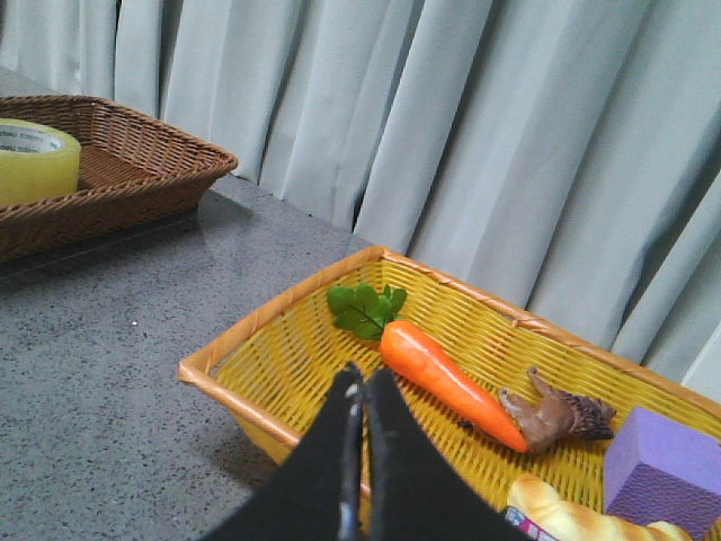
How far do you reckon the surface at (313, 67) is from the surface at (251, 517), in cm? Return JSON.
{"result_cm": 66.5}

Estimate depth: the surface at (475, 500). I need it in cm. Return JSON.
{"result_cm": 6.8}

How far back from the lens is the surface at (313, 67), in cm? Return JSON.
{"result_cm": 67.4}

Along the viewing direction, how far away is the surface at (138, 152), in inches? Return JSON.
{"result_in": 27.1}

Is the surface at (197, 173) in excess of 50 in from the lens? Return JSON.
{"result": false}

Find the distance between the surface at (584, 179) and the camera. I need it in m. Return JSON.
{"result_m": 0.624}

